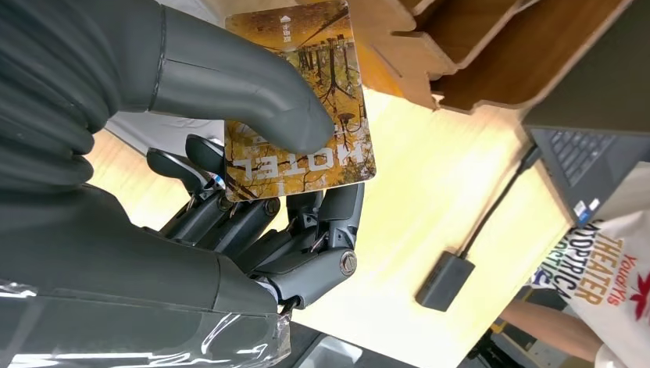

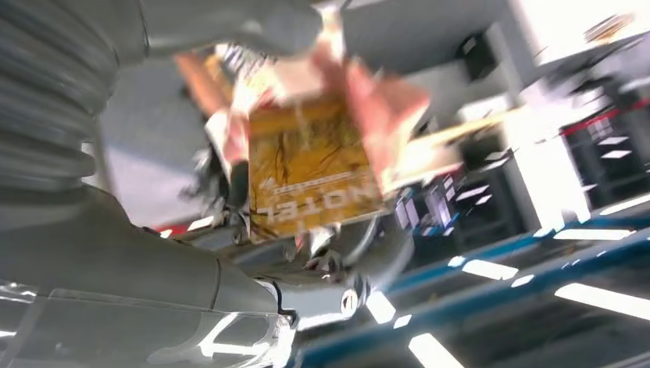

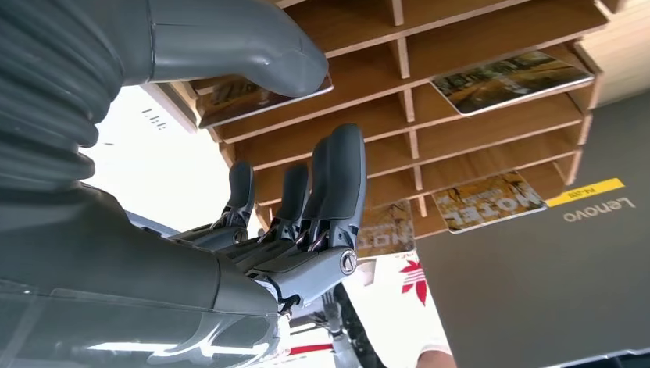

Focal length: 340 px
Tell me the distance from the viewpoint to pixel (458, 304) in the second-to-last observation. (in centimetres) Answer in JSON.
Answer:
{"value_cm": 354.6}
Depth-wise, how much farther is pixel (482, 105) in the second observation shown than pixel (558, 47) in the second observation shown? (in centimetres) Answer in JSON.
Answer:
{"value_cm": 201.4}
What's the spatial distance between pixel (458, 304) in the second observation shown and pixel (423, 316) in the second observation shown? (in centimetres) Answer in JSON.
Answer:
{"value_cm": 40.2}
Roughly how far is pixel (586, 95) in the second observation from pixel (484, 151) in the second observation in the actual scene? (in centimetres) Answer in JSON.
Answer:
{"value_cm": 210.0}
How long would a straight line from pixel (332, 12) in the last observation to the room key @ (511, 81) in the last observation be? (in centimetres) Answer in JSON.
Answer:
{"value_cm": 8.9}
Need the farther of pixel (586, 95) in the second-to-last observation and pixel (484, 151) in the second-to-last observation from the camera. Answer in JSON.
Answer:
{"value": "pixel (586, 95) in the second-to-last observation"}
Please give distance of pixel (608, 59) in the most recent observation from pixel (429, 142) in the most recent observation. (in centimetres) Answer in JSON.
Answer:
{"value_cm": 26.6}
